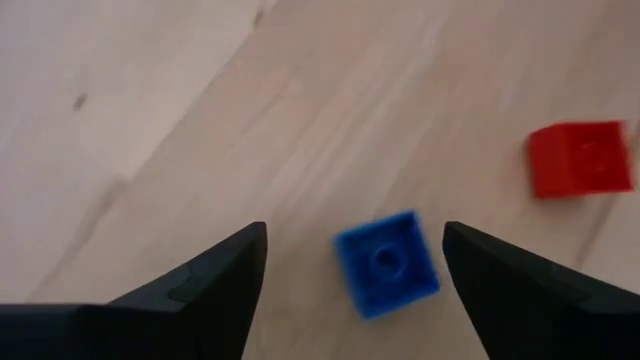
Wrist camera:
Operator: If pixels are streamed from the bottom row upward, does the red block at (578,154) arrive after the small blue block at (383,253)?
Robot: yes
Operator: To get the small blue block at (383,253) sliding away from the red block at (578,154), which side of it do I hit, left or right, camera view?
Robot: right
Operator: If the red block at (578,154) is to end up where the small blue block at (383,253) is now, must it go left or right in the camera view?
Robot: left
